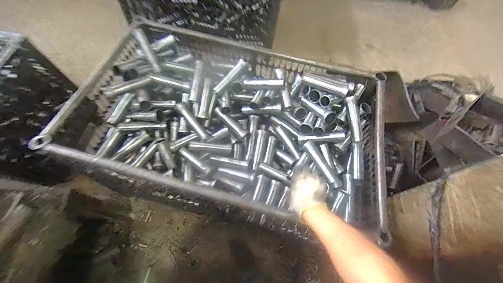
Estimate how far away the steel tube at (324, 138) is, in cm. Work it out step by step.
Edge pixels: (297, 141), (345, 136)
Physical size ≈ 20.9 cm
Apparent size = √((345 - 297)² + (141 - 136)²) = 48 px
Focal length ≈ 220 px
Depth = focal length · physical size / apparent size = 220 · 20.9 / 48 = 95.8 cm
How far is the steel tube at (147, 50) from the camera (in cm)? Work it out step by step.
Edge pixels: (136, 28), (160, 72)
Physical size ≈ 22.9 cm
Apparent size = √((160 - 136)² + (72 - 28)²) = 50 px
Depth = focal length · physical size / apparent size = 220 · 22.9 / 50 = 100.8 cm
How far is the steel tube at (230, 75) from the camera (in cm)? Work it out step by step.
Edge pixels: (246, 61), (217, 93)
Physical size ≈ 20.1 cm
Apparent size = √((246 - 217)² + (93 - 61)²) = 43 px
Depth = focal length · physical size / apparent size = 220 · 20.1 / 43 = 102.8 cm
